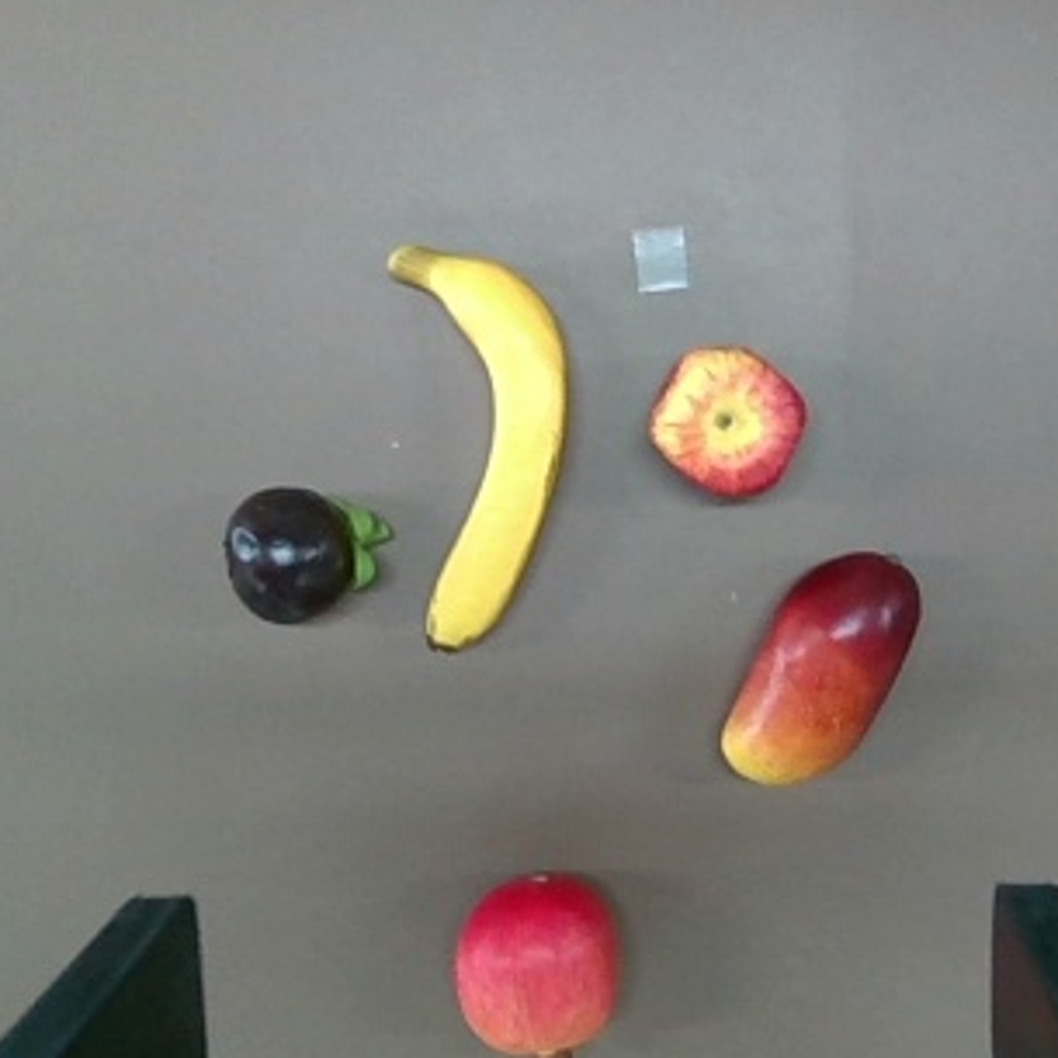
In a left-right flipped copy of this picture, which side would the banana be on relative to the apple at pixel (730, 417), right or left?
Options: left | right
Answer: right
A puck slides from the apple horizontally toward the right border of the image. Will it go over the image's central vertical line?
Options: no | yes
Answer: no
